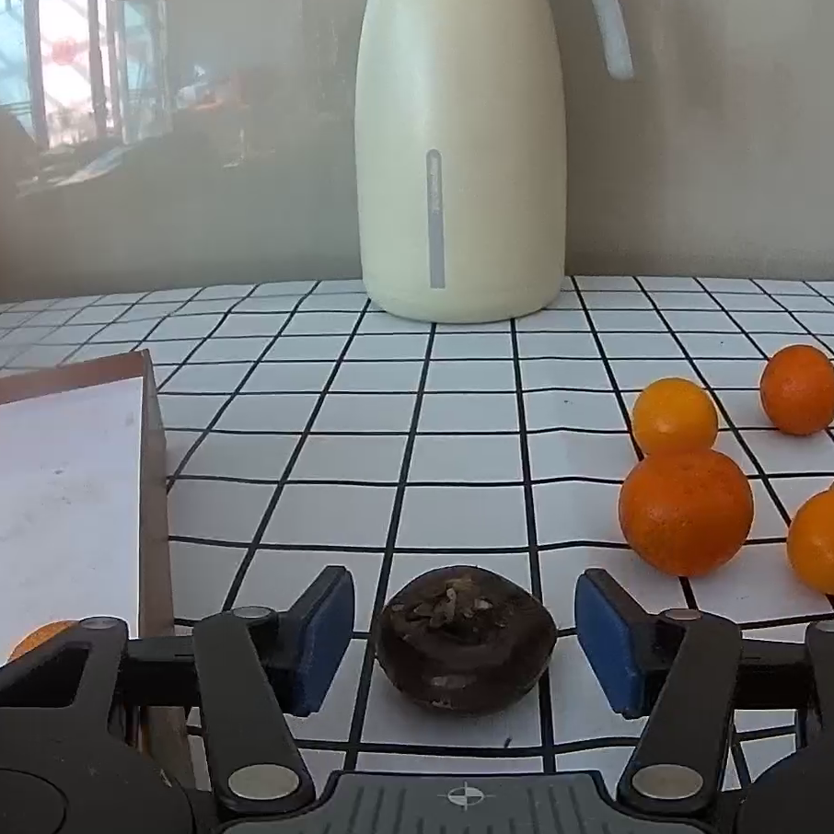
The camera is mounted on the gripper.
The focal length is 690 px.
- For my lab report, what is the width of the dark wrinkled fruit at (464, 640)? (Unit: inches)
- Best guess: 1.6 in.
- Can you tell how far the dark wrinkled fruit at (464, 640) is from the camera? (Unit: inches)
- 6.0 in or so.
